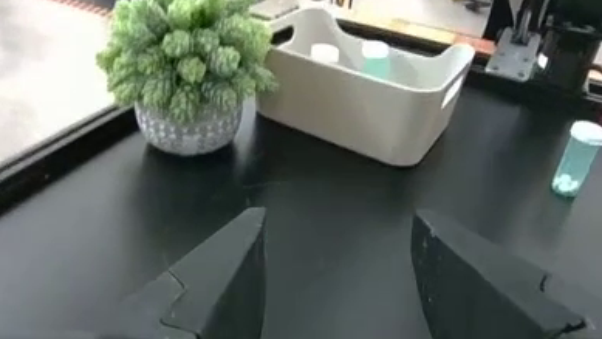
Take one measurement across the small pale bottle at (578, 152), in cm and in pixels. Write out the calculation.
Real size ≈ 6.6 cm
Opposite edges: (558, 193), (593, 123)
Size in pixels = √((593 − 558)² + (193 − 123)²) = 78 px
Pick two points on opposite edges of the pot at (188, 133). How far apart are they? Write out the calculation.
Real size ≈ 8.0 cm
Opposite edges: (141, 130), (237, 130)
Size in pixels = 237 − 141 = 96 px
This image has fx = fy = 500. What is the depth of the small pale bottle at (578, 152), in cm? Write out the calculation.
Distance = focal length × real size / size in pixels = 500 × 6.6 / 78 = 42.3 cm
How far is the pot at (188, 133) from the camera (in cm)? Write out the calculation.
Distance = focal length × real size / size in pixels = 500 × 8.0 / 96 = 41.7 cm
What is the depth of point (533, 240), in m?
0.378
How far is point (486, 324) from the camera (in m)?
0.073
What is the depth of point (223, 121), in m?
0.419
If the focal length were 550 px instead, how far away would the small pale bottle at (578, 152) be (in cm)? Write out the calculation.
Distance = focal length × real size / size in pixels = 550 × 6.6 / 78 = 46.5 cm
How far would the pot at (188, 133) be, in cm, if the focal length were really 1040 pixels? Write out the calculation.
Distance = focal length × real size / size in pixels = 1040 × 8.0 / 96 = 86.7 cm
